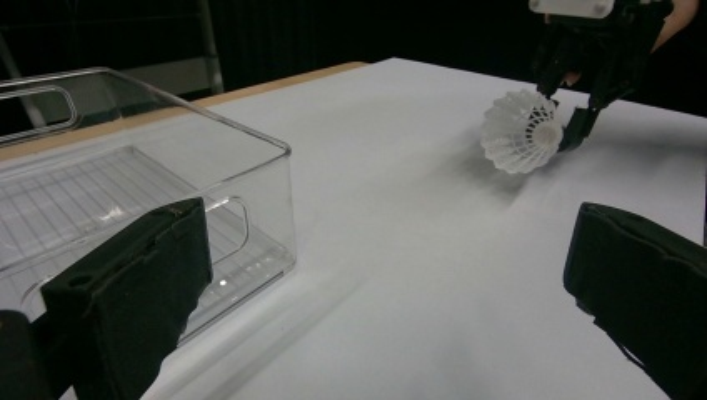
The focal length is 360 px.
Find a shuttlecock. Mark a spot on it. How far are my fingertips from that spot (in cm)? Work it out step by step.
Where the fingertips would meet: pixel (384, 224), depth ≈ 11.4 cm
Shuttlecock: pixel (522, 132), depth ≈ 31.1 cm
Forward = object depth − fingertip depth = 31.1 − 11.4 = 19.7 cm
Right of the fingertips ≈ 13.6 cm
Down from the fingertips ≈ -6.6 cm
Straight-line distance = √(forward² + right² + down²) = √(19.7² + 13.6² + (-6.6)²) = 24.8 cm
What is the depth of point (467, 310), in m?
0.199
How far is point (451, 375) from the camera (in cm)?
16.7
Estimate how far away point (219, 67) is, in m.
1.644
